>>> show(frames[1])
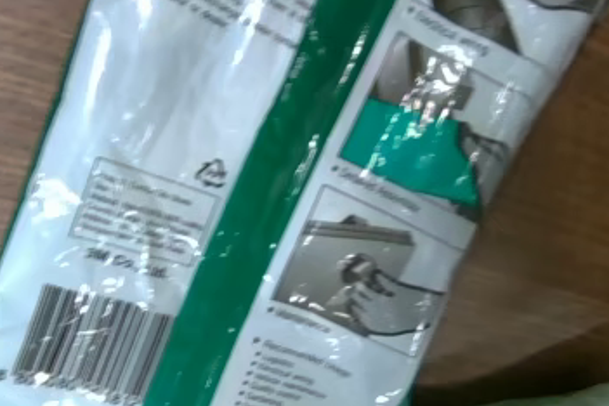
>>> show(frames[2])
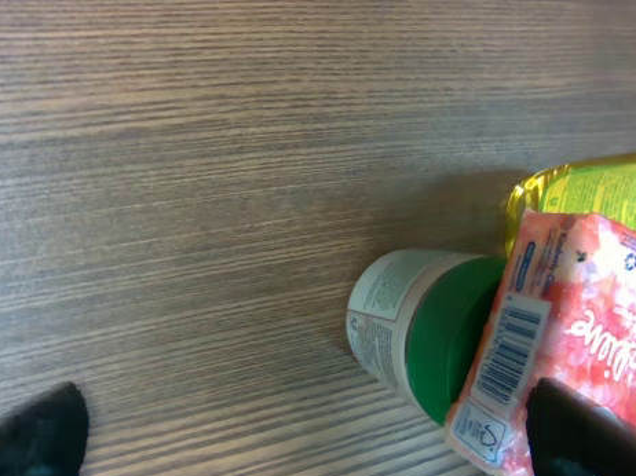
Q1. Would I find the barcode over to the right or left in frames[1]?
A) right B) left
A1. B

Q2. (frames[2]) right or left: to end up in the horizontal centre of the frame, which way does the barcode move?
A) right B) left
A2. B

